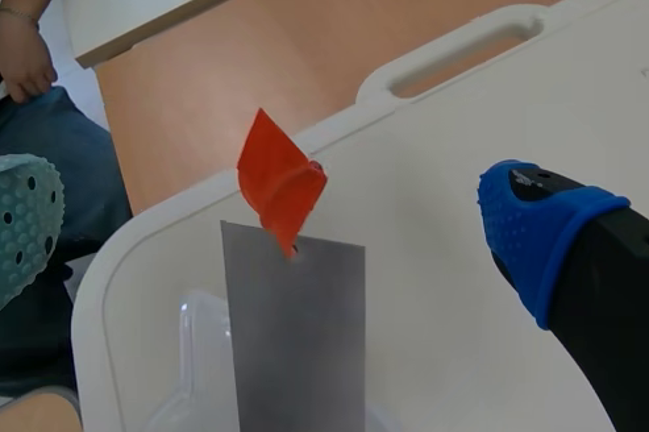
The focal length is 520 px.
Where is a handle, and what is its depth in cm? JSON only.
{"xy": [519, 20], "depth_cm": 32.4}
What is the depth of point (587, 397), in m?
0.20
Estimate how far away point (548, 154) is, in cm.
26.4
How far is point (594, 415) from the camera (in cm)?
20.0
